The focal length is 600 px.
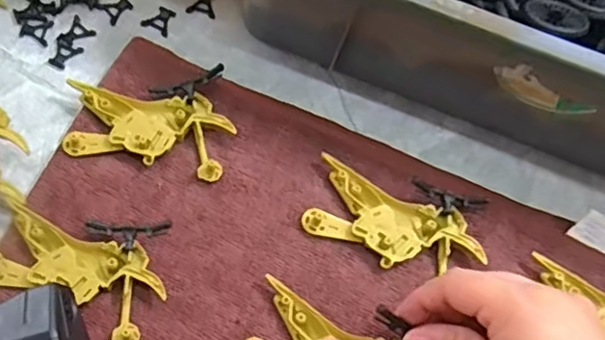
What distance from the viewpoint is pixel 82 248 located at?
12.91 inches

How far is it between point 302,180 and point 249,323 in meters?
0.095

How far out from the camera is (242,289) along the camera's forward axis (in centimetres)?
34.3

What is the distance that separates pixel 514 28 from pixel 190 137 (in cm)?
18.8

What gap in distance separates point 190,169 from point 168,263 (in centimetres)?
6.2

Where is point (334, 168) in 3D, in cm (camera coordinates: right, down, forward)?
(1.7, -0.1, 37.9)

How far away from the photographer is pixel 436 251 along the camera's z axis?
371 mm

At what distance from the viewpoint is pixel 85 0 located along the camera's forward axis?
40.9 cm

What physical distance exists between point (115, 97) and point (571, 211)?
0.968ft

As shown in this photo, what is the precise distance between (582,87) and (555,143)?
53 millimetres

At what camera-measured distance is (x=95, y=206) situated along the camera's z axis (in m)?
0.346

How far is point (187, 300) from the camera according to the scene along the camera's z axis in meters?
0.333

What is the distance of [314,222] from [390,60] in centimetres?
11.3

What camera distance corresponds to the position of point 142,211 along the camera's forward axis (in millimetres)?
352

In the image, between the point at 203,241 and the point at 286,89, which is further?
the point at 286,89

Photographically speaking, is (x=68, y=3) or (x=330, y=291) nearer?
(x=330, y=291)

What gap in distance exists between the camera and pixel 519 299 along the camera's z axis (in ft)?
0.912

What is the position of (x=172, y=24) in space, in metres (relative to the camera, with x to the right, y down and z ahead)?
(-0.092, -0.101, 0.418)

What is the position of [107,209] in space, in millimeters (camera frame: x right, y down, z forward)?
(-117, 23, 347)

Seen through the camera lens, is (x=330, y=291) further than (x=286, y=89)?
No

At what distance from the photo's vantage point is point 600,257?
39.6 centimetres
